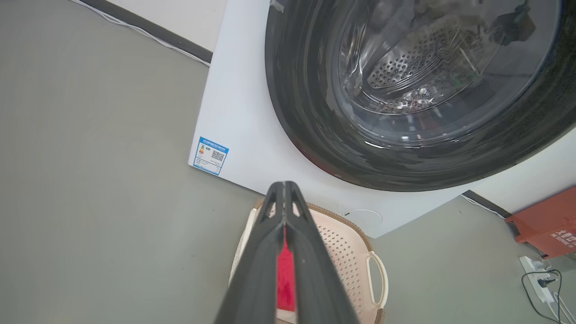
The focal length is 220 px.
(1) Is point <285, 17> further away from the camera than point <160, 77>? Answer in JSON.
Solution: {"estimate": false}
(2) Point <453, 91> is how far from the camera? (in m) Answer in JSON.
Solution: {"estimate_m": 0.379}
(3) How far off is point <182, 295> from whoever took this picture? (in m) Answer in JSON.
Solution: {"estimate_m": 0.413}
(4) How far away from the viewer does point <46, 233> sit? (in m) Answer in JSON.
Solution: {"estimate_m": 0.381}
(5) Is point <426, 94> more than 0.7 metres from where the picture was taken? Answer in JSON.
Solution: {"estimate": false}
